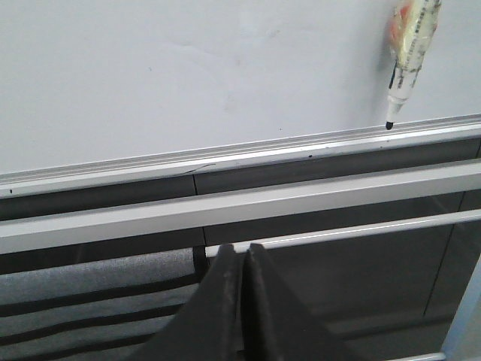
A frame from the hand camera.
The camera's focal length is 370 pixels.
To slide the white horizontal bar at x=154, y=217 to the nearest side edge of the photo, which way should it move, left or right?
left
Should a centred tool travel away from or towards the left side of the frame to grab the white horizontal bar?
towards
